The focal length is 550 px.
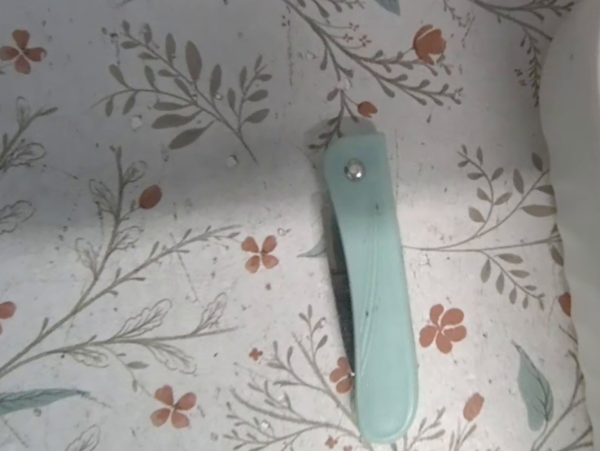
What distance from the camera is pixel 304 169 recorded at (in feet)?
0.61

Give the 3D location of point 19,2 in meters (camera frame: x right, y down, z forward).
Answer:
(-0.084, -0.065, 0.184)

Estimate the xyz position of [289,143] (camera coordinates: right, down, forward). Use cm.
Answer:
(-0.2, -2.6, 18.4)

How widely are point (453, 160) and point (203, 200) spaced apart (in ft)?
0.28

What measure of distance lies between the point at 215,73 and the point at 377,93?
53 millimetres

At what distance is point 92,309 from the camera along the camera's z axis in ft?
0.63

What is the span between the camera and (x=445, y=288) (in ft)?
0.62

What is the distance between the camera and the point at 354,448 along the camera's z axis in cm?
19.4

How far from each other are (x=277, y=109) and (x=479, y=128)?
7.0 centimetres

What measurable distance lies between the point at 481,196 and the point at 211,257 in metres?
0.09

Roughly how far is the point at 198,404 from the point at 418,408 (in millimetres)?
74

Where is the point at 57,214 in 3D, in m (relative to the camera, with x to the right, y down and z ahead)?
(-0.073, -0.004, 0.189)

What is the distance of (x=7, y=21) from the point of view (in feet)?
0.60

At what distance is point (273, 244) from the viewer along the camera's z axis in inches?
7.38

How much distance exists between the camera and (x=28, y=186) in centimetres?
18.9

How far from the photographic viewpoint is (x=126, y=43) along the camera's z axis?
184mm

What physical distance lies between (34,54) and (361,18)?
102mm

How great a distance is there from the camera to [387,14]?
0.590ft
